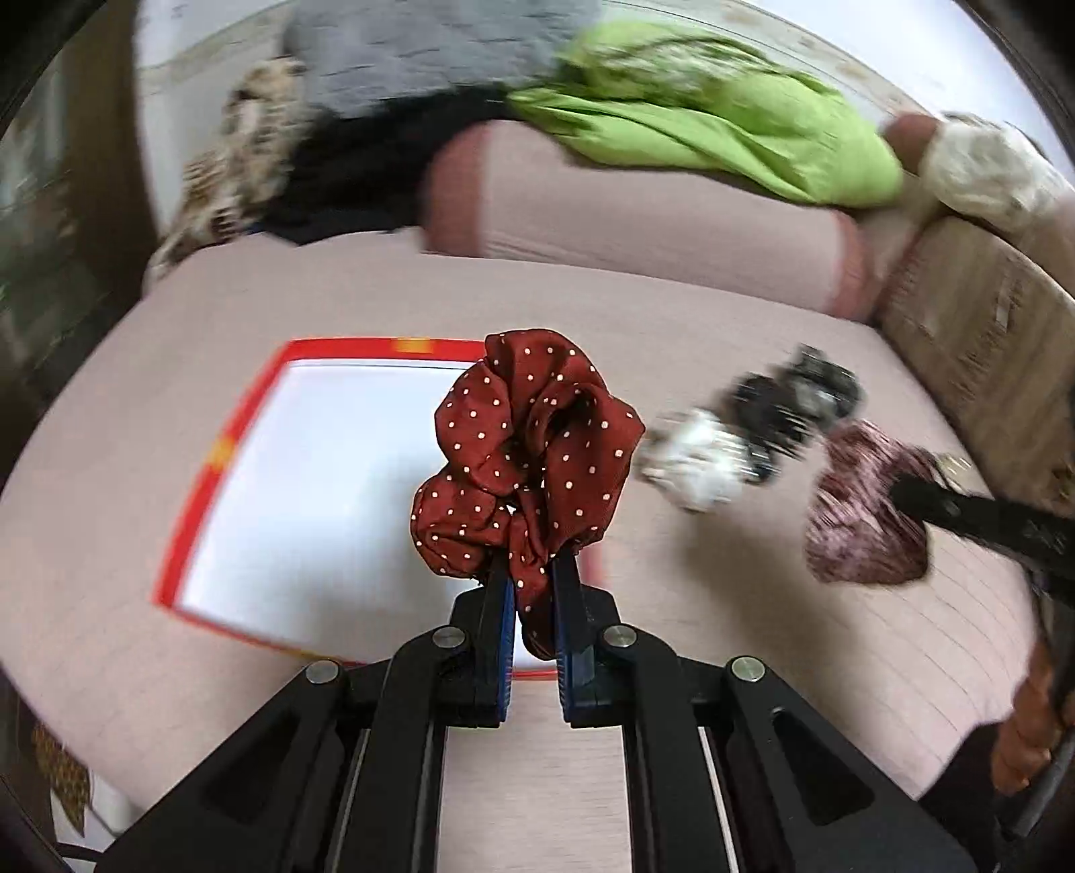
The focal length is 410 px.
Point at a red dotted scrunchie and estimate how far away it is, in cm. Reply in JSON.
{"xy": [535, 440], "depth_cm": 10.7}
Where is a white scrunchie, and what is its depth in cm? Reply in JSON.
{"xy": [692, 456], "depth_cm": 27.1}
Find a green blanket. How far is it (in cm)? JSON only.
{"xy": [718, 116], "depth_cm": 43.8}
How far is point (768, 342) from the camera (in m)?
0.461
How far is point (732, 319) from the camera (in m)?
0.491
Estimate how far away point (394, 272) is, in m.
0.493
